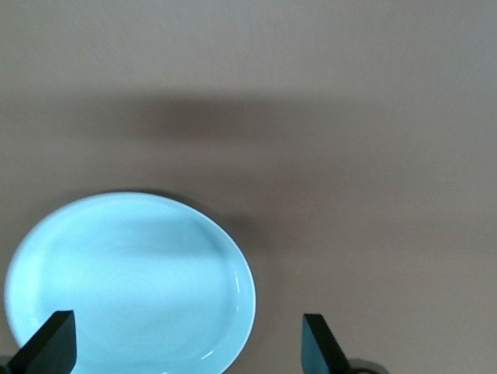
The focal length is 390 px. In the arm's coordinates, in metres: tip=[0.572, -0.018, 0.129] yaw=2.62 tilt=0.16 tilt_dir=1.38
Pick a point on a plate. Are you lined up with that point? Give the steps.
Plate: pixel (154, 280)
Where the gripper would land: (192, 217)
Offset right in the picture ≈ -0.032 m
Offset up in the picture ≈ -0.055 m
Picture right, in the arm's axes = (cos(yaw), sin(yaw)) = (cos(2.62), sin(2.62)) = (-0.867, 0.498)
Picture up, in the arm's axes = (-sin(yaw), cos(yaw)) = (-0.498, -0.867)
Move = offset right × picture right + offset up × picture up = -0.032 × (-0.867, 0.498) + (-0.055) × (-0.498, -0.867) = (0.055, 0.032) m
New position = tip + move = (0.572, -0.018) + (0.055, 0.032) = (0.627, 0.014) m
Length of the move = √(0.055² + 0.032²) = 0.064 m
Lined up (within 0.02 m)? 0.064 ≥ 0.02, so no
